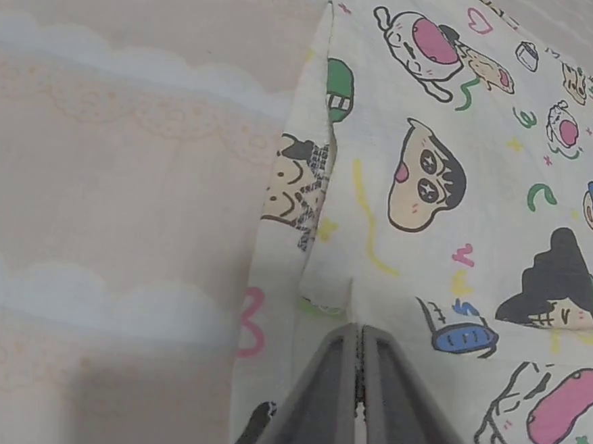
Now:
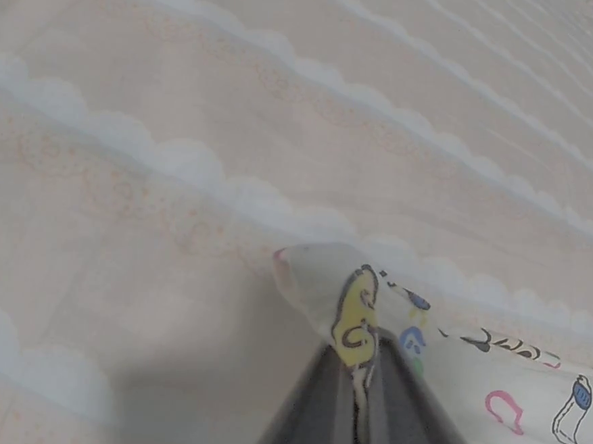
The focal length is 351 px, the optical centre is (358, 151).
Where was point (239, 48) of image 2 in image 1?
out of view
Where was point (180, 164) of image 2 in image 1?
out of view
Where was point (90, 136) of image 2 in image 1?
out of view
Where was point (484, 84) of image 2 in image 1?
out of view
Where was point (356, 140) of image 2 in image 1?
out of view
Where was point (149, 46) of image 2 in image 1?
out of view
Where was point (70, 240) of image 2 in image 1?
out of view
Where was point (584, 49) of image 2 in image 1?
out of view
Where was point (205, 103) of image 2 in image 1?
out of view
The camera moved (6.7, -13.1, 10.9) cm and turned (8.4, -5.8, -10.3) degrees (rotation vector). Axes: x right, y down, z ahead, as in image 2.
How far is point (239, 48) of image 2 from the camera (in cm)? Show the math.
Same point in image 1: out of view, so can't triangulate
Depth by eye ≈ 15.6 cm
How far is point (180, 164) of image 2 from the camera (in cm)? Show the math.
Same point in image 1: out of view, so can't triangulate
Depth by eye ≈ 11.6 cm
